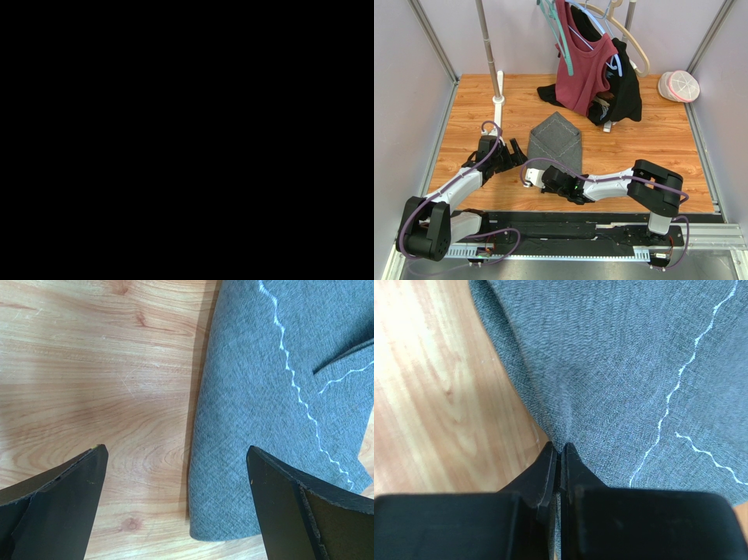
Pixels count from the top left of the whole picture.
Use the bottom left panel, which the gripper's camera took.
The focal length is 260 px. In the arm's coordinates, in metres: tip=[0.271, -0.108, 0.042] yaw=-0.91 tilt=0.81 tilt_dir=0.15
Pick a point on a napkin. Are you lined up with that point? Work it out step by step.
Napkin: at (278, 393)
Going straight down, the gripper lands at: (153, 437)
Gap right in the image ≈ 0.113 m
Gap up in the image ≈ 0.028 m
Image right, in the arm's axes = (cos(yaw), sin(yaw)) = (cos(-0.91), sin(-0.91)) = (0.614, -0.790)
Image up, in the arm's axes = (-sin(yaw), cos(yaw)) = (0.790, 0.614)
Move = gap right · image right + gap up · image up = 0.113 · (0.614, -0.790) + 0.028 · (0.790, 0.614) = (0.092, -0.072) m
Target = tip + move = (0.271, -0.108) + (0.092, -0.072) = (0.363, -0.180) m
Length of the move = √(0.092² + (-0.072)²) = 0.117 m
Lined up (within 0.02 m)? 0.117 ≥ 0.02, so no
